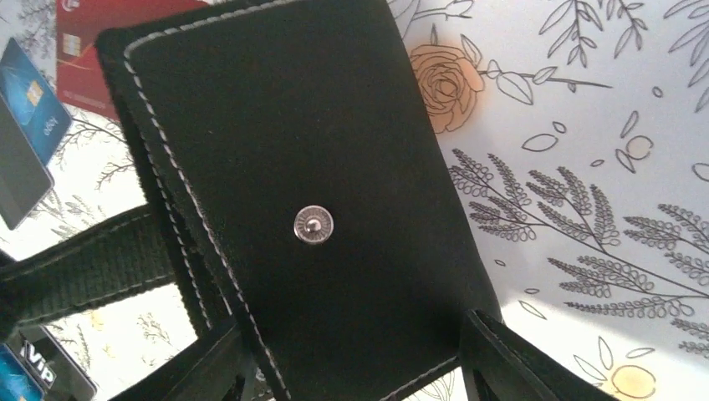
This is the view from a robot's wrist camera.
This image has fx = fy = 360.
<question>Distance the end effector must still advance to draw level with the card holder at column 264, row 89? In cm, please. Answer in a sentence.</question>
<answer>Projected onto the approach axis, the distance from the fingertips to the card holder at column 264, row 89 comes to 0.7 cm.</answer>
<question>relative position of the metal snap stud wrt fingertips in gripper coords
In cm, please. Answer in a sentence.</question>
<answer>I can touch the metal snap stud with my fingertips by moving 1.1 cm to the left, 3.3 cm up and 0.1 cm back.</answer>
<question>Seen from my wrist camera, is the card holder at column 264, row 89 above or below my line, and how far? In cm, please. Answer in a sentence.</question>
<answer>Seen from the wrist camera, the card holder at column 264, row 89 sits off the gripper axis vertically, at 6.1 cm up.</answer>
<question>Looking at the gripper, is the card holder at column 264, row 89 off to its left or its right? Answer in a sentence.</question>
<answer>To center on the card holder at column 264, row 89, the arm must translate left.</answer>
